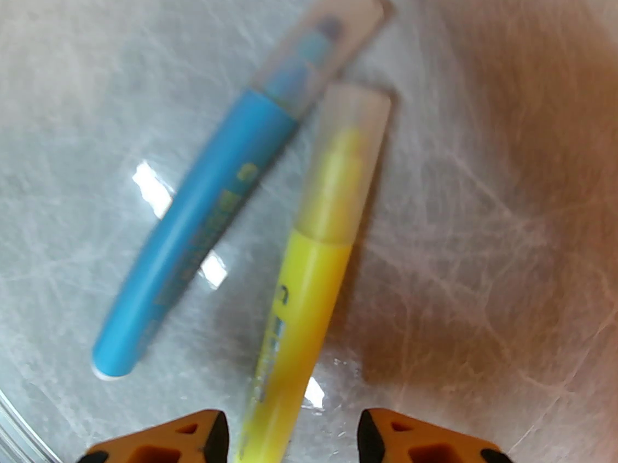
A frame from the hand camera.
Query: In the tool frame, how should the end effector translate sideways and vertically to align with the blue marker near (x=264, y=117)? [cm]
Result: Left: 0.6 centimeters; up: 7.1 centimeters
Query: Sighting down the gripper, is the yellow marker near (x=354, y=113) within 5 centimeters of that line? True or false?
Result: False
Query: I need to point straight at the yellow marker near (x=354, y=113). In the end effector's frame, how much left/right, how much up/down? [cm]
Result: Right: 1.5 centimeters; up: 7.1 centimeters
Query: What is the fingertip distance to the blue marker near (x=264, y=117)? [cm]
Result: 7.6 centimeters
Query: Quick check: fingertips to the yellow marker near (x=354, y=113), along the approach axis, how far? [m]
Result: 0.030 meters
